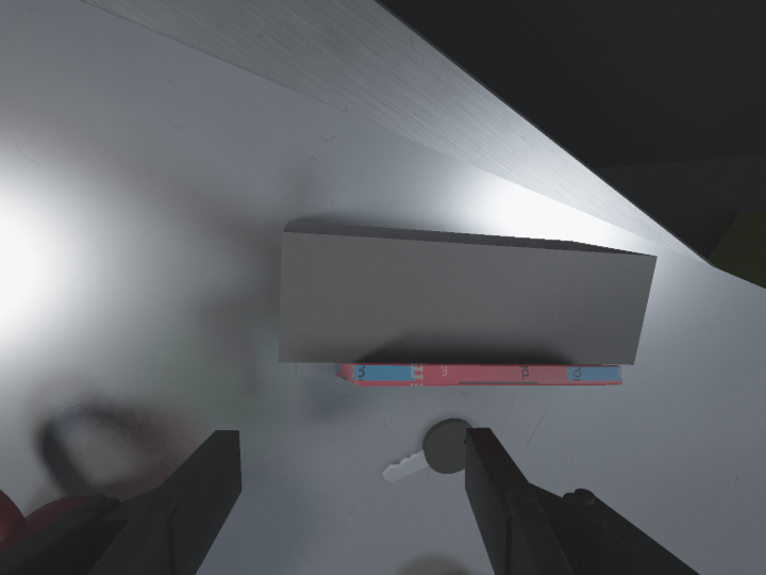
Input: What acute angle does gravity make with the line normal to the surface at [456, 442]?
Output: 0°
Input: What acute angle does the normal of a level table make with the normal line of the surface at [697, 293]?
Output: 0°
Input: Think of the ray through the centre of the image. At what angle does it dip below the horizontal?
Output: 74°
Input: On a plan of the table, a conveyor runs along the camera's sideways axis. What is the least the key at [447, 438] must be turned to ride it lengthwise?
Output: 41°
